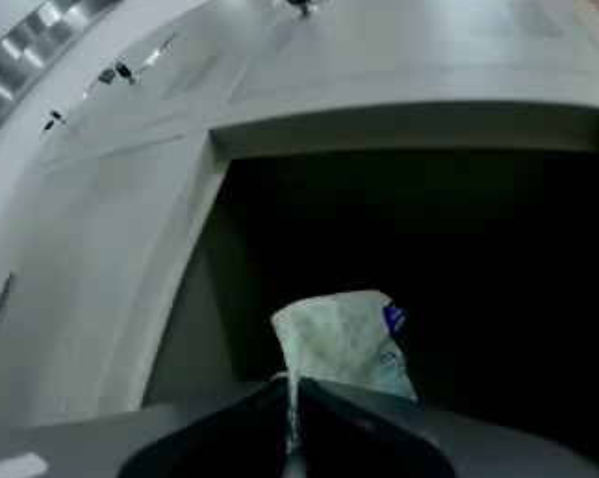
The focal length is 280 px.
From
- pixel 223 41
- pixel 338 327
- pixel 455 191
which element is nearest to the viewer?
pixel 338 327

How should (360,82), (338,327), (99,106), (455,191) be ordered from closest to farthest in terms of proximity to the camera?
(338,327) → (360,82) → (455,191) → (99,106)

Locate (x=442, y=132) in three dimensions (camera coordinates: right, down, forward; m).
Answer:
(0.080, -0.060, 0.141)

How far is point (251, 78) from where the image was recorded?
0.210 metres

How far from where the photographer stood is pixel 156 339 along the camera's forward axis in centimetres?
15.2

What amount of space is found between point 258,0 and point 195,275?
0.389 m

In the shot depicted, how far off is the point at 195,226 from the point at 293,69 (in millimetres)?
136

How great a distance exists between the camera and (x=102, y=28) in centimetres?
61.0

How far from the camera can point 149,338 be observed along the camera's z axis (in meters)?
0.149

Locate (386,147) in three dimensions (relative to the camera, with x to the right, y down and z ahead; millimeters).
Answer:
(52, -56, 161)

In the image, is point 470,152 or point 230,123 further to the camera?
point 230,123

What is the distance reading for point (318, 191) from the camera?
0.725 ft

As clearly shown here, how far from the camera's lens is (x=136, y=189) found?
198mm

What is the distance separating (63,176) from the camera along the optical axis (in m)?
0.301

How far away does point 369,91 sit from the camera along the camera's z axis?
0.497 ft

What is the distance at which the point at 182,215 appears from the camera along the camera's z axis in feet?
0.572

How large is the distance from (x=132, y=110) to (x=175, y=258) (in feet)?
0.802

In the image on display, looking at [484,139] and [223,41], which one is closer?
[484,139]

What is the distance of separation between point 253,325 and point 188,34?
17.44 inches

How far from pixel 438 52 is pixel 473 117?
56mm

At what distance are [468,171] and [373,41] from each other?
0.377 feet

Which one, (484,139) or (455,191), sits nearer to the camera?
(484,139)

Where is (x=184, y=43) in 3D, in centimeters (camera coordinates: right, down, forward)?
(-17.0, -28.9, 35.1)
